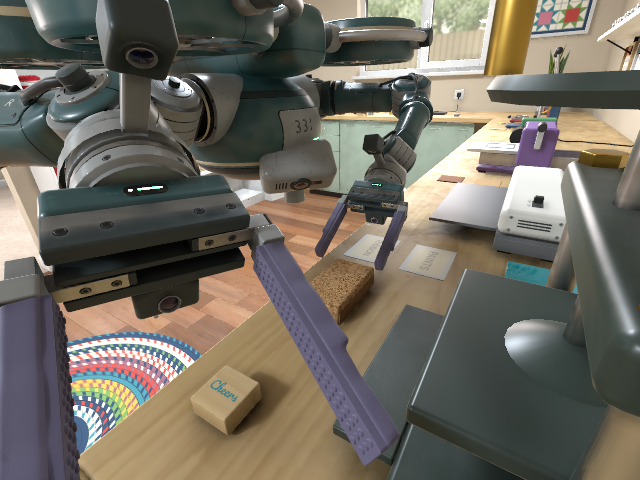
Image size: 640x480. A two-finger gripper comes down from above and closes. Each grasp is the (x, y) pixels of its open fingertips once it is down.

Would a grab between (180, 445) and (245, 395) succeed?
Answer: No

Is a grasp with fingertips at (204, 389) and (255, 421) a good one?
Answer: Yes

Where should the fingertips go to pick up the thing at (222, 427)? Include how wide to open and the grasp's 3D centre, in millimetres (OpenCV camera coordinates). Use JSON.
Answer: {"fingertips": [[198, 384], [260, 433]], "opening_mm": 88, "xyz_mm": [-86, 154, 296]}

